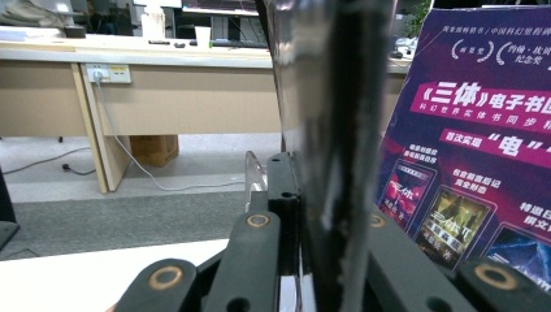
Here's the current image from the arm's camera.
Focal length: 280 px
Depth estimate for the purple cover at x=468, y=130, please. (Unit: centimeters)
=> 20.0 cm
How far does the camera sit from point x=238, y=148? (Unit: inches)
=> 84.0 in
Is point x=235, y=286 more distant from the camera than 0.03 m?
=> yes
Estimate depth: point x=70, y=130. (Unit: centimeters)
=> 132.8 cm
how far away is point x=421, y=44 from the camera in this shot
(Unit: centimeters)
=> 23.8 cm
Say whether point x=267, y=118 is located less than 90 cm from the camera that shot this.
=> no
